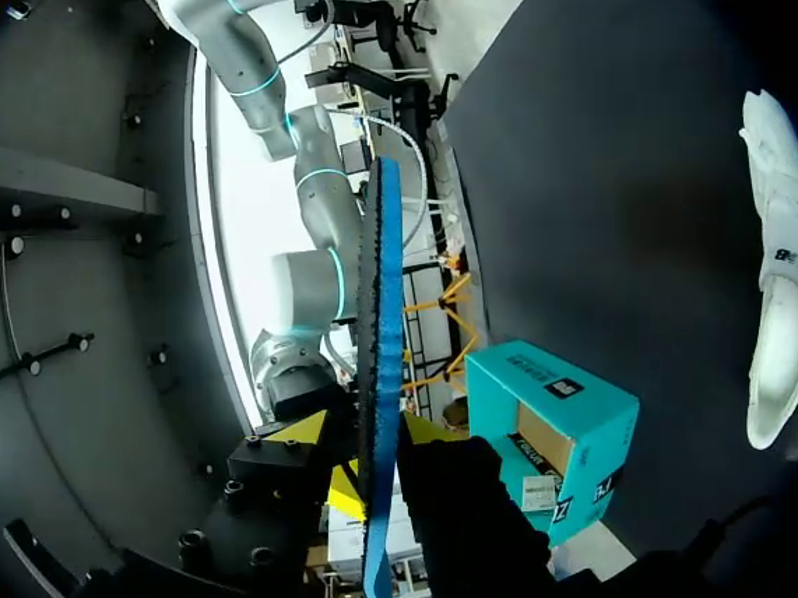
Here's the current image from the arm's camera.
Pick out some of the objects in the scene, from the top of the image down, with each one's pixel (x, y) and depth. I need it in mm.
yellow metal frame: [450, 296]; 2457 mm
teal cardboard box: [558, 442]; 499 mm

